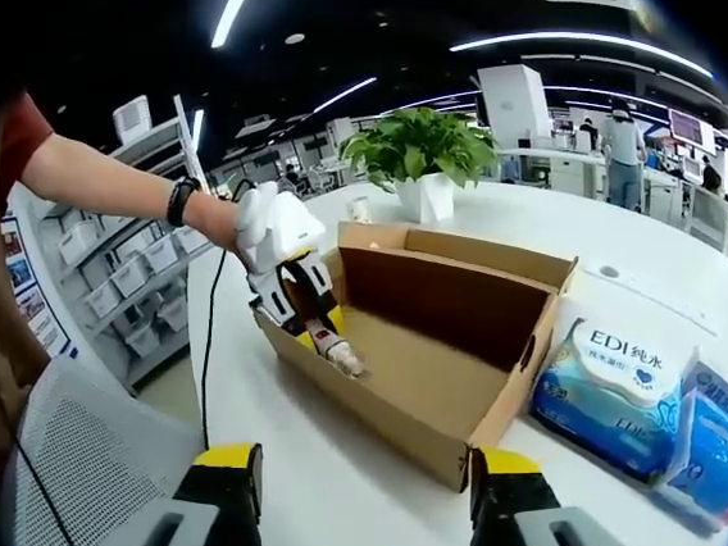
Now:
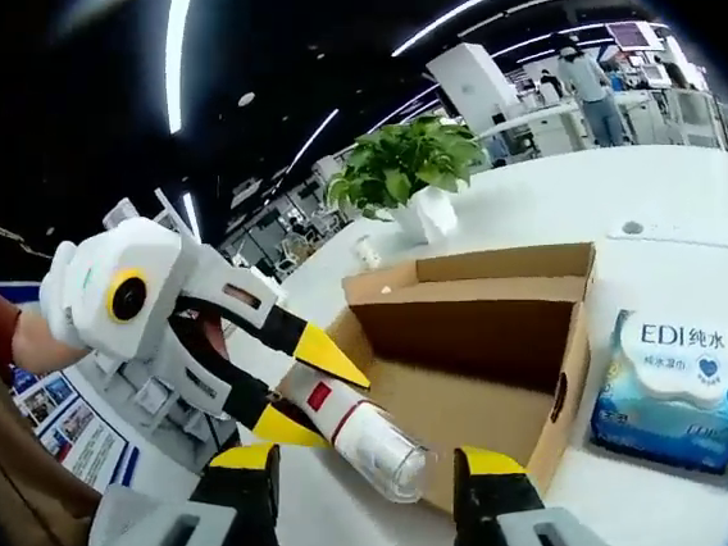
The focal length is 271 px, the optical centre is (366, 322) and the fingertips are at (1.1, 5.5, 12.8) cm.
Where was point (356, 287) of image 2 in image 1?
[349, 234]
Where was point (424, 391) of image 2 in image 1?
[390, 341]
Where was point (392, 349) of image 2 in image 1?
[367, 298]
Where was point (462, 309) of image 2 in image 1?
[448, 274]
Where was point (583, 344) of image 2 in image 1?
[547, 325]
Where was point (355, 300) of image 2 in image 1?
[346, 243]
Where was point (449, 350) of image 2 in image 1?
[421, 310]
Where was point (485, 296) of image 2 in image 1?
[471, 266]
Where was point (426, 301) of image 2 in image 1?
[417, 258]
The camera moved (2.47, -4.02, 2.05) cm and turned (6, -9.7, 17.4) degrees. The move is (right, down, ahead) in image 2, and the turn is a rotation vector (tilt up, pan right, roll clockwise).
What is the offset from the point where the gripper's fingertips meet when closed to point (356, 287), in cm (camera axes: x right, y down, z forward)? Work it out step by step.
Match in image 1: (349, 234)
Lens distortion: too large to triangulate
Estimated depth ≈ 37.5 cm
Right of the camera = (x − centre x) × depth / focal length = (356 − 366) × 37.5 / 271 = -1.4 cm
Down from the camera = (y − centre y) × depth / focal length = (287 − 322) × 37.5 / 271 = -4.8 cm
Offset = (right, down, depth) − fingertips = (-1.4, -4.8, 37.5) − (1.1, 5.5, 12.8) = (-2.5, -10.3, 24.7) cm
Between the fingers? no
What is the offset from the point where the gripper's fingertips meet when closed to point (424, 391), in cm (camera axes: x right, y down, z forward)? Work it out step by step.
Match in image 1: (390, 341)
Lens distortion: too large to triangulate
Estimated depth ≈ 28.7 cm
Right of the camera ≈ 6.5 cm
Down from the camera ≈ 7.7 cm
Offset = (right, down, depth) − fingertips = (6.5, 7.7, 28.7) − (1.1, 5.5, 12.8) = (5.4, 2.2, 15.9) cm
Between the fingers? no
